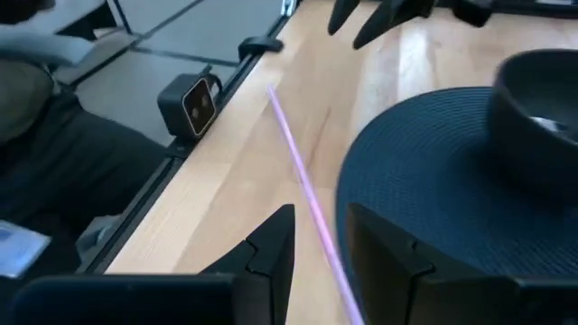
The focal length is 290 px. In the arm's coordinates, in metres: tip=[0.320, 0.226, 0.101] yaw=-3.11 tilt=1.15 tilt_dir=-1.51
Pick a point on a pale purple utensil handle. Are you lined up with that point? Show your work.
Pale purple utensil handle: pixel (323, 233)
Where the gripper would land, going straight down: (317, 310)
Offset right in the image ≈ 0.008 m
Offset up in the image ≈ 0.054 m
Image right, in the arm's axes = (cos(yaw), sin(yaw)) = (cos(-3.11), sin(-3.11)) = (-1.000, -0.032)
Image up, in the arm's axes = (-sin(yaw), cos(yaw)) = (0.032, -1.000)
Move = offset right × image right + offset up × image up = 0.008 × (-1.000, -0.032) + 0.054 × (0.032, -1.000) = (-0.006, -0.054) m
Target = tip + move = (0.320, 0.226) + (-0.006, -0.054) = (0.314, 0.172) m
Distance to move = √((-0.006)² + (-0.054)²) = 0.054 m
Lined up (within 0.02 m)? 0.054 ≥ 0.02, so no
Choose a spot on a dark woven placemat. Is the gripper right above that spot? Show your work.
Dark woven placemat: pixel (422, 175)
Where the gripper would land, going straight down: (317, 310)
Offset right in the image ≈ 0.097 m
Offset up in the image ≈ 0.109 m
Image right, in the arm's axes = (cos(yaw), sin(yaw)) = (cos(-3.11), sin(-3.11)) = (-1.000, -0.032)
Image up, in the arm's axes = (-sin(yaw), cos(yaw)) = (0.032, -1.000)
Move = offset right × image right + offset up × image up = 0.097 × (-1.000, -0.032) + 0.109 × (0.032, -1.000) = (-0.094, -0.112) m
Target = tip + move = (0.320, 0.226) + (-0.094, -0.112) = (0.226, 0.114) m
Distance to move = √((-0.094)² + (-0.112)²) = 0.146 m
Lined up (within 0.02 m)? 0.146 ≥ 0.02, so no
